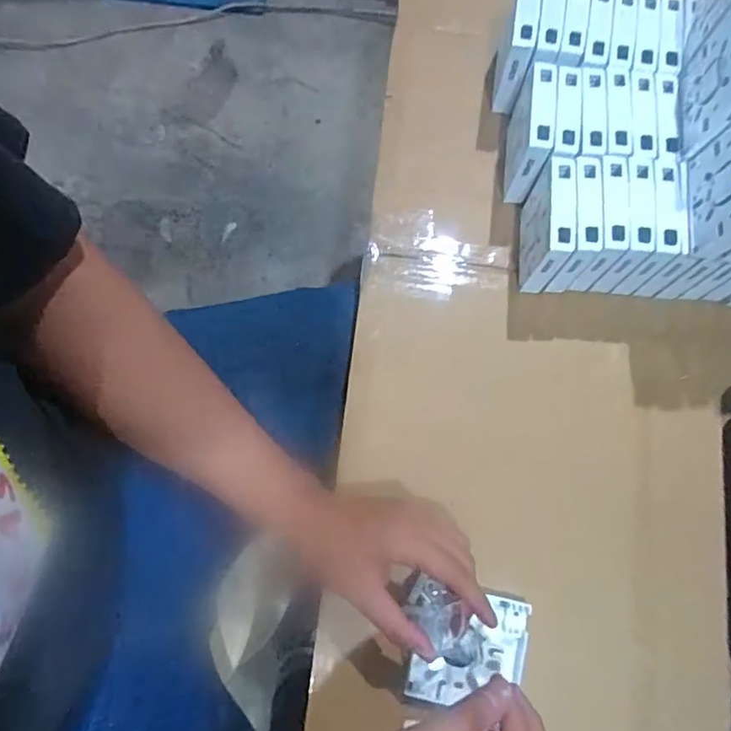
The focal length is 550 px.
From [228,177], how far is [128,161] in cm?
25.9

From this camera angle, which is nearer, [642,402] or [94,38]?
[642,402]

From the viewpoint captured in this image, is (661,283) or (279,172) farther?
(279,172)

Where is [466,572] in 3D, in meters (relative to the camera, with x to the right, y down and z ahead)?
(0.071, 0.146, 0.384)

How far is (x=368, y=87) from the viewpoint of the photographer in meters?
1.435

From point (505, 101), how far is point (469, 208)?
0.377 feet

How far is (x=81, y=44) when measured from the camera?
1.490 meters

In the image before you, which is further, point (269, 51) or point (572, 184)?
point (269, 51)

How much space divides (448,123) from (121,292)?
37.0 centimetres

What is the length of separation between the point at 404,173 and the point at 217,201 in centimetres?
96.7

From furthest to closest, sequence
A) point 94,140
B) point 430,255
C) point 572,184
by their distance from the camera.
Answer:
point 94,140 > point 430,255 > point 572,184

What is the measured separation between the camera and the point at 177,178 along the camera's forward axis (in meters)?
1.425

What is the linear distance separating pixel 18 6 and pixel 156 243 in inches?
32.30

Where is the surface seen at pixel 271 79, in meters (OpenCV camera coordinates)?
(-0.239, -0.725, 1.438)

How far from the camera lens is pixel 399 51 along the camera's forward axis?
593 mm

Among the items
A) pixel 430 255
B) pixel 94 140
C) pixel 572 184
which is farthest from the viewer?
pixel 94 140

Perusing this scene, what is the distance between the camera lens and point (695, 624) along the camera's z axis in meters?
0.491

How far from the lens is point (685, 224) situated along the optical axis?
0.451m

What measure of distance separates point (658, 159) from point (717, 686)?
451mm

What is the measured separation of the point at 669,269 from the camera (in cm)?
46.9

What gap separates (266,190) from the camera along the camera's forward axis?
142.0 centimetres

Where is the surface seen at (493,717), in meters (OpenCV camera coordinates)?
(0.076, 0.208, 0.319)

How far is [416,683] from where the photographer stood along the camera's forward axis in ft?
1.377
